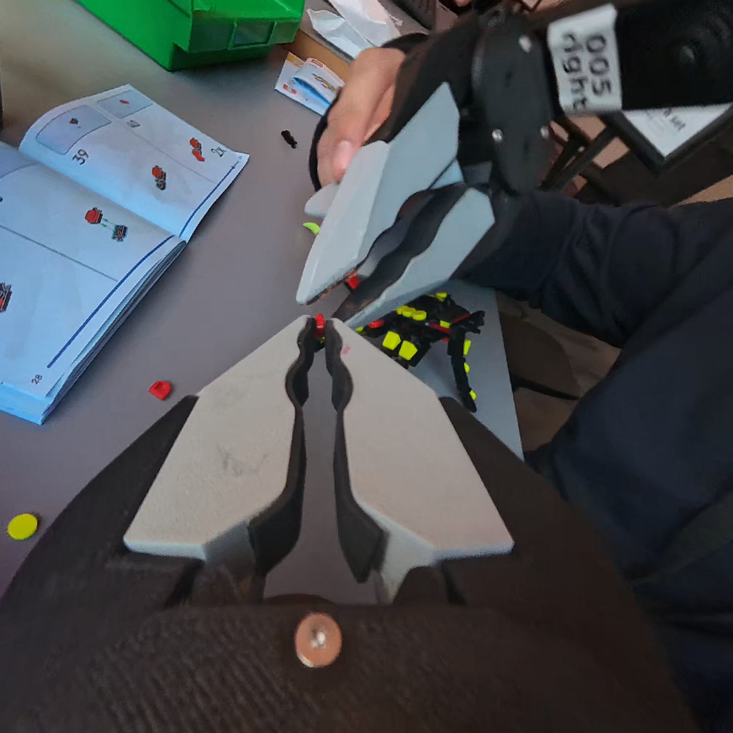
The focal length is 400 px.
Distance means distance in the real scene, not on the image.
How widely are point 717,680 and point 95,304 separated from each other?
0.341m

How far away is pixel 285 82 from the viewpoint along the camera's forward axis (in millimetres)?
445

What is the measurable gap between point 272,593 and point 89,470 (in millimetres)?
88

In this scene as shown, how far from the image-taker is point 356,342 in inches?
4.57

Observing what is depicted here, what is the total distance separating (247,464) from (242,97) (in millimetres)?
426

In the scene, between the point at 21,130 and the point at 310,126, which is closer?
the point at 21,130

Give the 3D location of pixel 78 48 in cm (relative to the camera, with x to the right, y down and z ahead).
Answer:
(-22.5, -24.7, 28.5)

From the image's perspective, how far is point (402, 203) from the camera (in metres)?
0.154

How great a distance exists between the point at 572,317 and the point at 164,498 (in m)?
0.427

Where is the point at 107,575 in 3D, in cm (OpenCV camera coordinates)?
(-3.9, 3.1, 5.7)

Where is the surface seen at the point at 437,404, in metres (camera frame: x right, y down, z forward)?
(0.016, 0.009, 0.096)

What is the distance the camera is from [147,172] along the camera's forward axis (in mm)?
241

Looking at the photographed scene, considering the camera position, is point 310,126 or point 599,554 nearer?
point 599,554

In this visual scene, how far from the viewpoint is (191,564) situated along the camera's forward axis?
0.197 feet

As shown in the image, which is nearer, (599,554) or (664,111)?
(599,554)

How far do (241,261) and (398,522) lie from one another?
0.744ft

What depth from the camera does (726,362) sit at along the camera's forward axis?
26.8 cm

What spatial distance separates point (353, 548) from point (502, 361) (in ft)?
1.003

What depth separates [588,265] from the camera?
38.2cm

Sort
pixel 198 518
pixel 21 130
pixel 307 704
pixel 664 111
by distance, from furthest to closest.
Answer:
pixel 664 111
pixel 21 130
pixel 198 518
pixel 307 704

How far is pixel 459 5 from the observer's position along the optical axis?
225.4 centimetres

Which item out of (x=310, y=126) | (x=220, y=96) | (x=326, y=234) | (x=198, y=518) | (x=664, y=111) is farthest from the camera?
(x=664, y=111)

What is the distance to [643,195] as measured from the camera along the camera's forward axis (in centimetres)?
142.3
